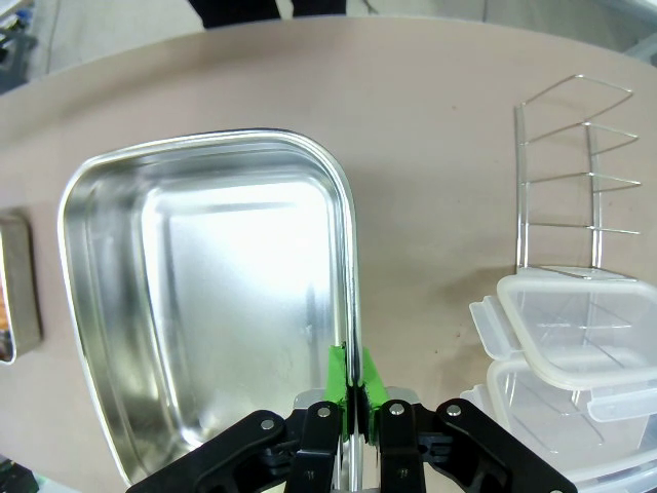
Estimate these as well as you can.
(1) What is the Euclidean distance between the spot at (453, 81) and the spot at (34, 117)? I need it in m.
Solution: 0.486 m
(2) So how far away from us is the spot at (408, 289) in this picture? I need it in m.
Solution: 0.324 m
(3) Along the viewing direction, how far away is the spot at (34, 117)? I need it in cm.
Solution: 33.9 cm
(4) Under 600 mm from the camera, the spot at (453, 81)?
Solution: yes
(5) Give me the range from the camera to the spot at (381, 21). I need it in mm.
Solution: 301 mm
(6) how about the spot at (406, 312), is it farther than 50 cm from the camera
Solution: no
